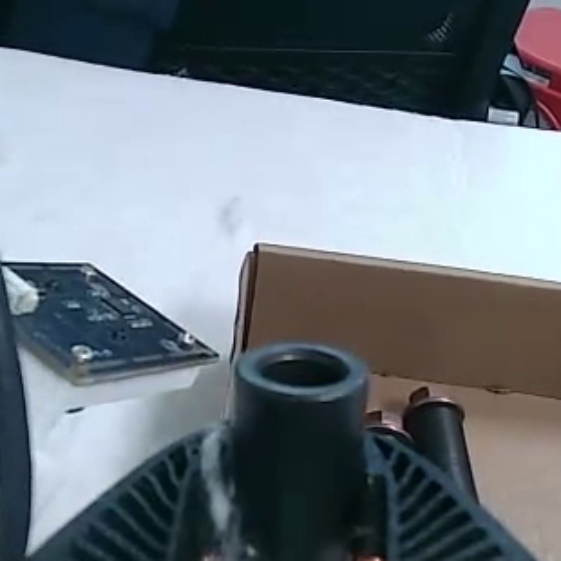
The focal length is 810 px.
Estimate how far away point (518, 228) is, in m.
0.396
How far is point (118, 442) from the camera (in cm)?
26.5
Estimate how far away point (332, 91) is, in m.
0.724
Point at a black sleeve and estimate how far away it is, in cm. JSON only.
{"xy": [297, 462], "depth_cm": 11.3}
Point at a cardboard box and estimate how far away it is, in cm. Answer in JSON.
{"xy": [451, 308], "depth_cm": 28.3}
